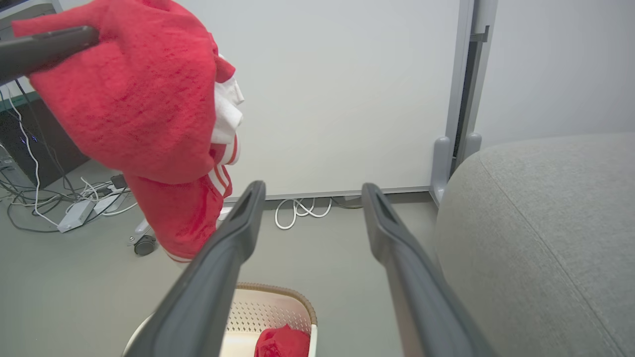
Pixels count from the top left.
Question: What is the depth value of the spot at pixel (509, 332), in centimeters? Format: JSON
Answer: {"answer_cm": 23.3}

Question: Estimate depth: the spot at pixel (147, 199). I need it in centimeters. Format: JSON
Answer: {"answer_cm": 18.1}

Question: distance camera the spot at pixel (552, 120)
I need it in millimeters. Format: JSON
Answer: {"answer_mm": 597}

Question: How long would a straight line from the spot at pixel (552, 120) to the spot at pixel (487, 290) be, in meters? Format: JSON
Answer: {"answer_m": 0.587}

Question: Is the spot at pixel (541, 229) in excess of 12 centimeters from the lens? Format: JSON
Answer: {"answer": true}

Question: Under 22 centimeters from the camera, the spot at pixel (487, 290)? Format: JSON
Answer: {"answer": false}

